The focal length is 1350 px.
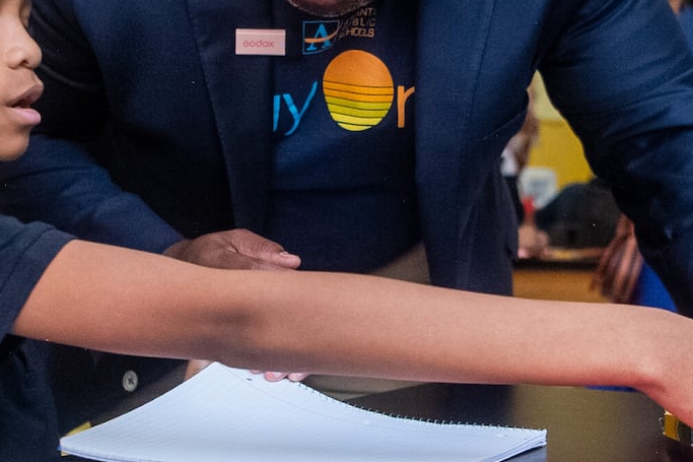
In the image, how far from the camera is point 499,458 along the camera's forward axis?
930 mm

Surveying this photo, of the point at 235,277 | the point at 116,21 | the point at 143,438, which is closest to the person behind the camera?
the point at 235,277

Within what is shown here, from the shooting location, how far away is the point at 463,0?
1.35 m

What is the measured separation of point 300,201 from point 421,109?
18 centimetres

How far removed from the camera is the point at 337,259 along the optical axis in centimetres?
148

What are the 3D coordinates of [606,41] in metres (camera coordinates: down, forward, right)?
(-0.20, 1.41, 0.27)

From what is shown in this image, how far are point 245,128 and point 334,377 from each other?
0.27 metres

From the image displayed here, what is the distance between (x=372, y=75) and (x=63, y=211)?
0.34 m

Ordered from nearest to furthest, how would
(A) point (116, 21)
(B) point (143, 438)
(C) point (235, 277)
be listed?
1. (C) point (235, 277)
2. (B) point (143, 438)
3. (A) point (116, 21)

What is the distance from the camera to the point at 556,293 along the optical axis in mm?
3827

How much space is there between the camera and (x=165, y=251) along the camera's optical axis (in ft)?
4.12

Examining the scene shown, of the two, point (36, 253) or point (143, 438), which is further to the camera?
point (143, 438)

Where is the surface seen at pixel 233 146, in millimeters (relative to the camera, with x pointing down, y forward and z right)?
(-86, 1377, -115)

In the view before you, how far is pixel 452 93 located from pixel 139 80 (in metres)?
0.32

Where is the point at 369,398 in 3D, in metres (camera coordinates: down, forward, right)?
(0.16, 1.28, 0.02)

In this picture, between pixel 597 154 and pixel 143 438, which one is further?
pixel 597 154

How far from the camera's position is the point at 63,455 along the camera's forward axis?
0.95 metres

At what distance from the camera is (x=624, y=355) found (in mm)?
812

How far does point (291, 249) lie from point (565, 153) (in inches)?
315

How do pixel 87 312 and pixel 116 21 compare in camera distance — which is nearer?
pixel 87 312

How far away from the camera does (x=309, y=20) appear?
53.9 inches

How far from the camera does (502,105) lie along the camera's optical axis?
1.40 metres

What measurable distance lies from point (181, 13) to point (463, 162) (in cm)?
33
